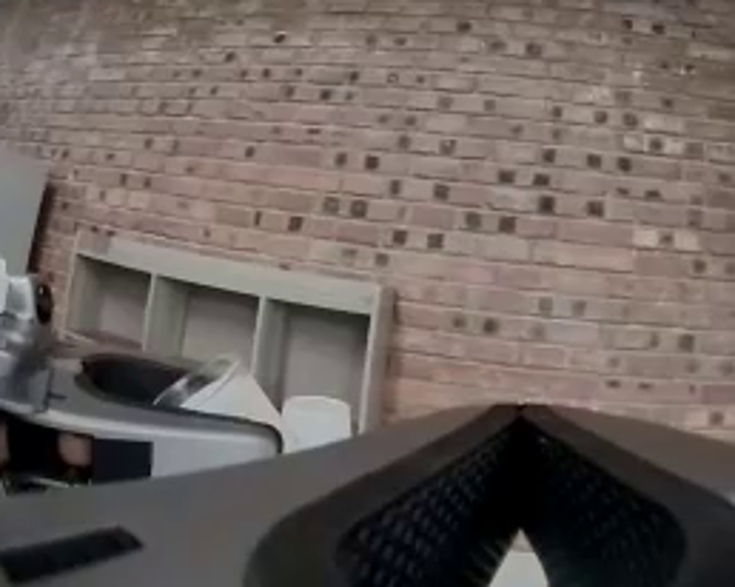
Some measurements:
Q: What depth does the camera see the point at x=568, y=106 at?
A: About 88.5 centimetres from the camera.
Q: Say how far the point at x=593, y=206 is from the point at x=668, y=49.
A: approx 48.8 centimetres
Q: If I'm looking through this camera, how far away is the point at x=668, y=49?
A: About 79.1 centimetres from the camera.
Q: How far from the camera would you say the point at x=249, y=363 is?
A: Maybe 111.4 centimetres.
Q: Now find how far the point at x=411, y=169 is from the point at x=249, y=363.
A: Best guess: 61.1 centimetres.
Q: Which is farther away in this picture, the point at x=411, y=169 or the point at x=593, y=206?
A: That would be the point at x=411, y=169.
Q: How far back from the lens is the point at x=505, y=203?
A: Somewhere near 93.5 centimetres.
Q: How far away from the viewer does the point at x=719, y=143 sit?
A: 75.1 centimetres from the camera.
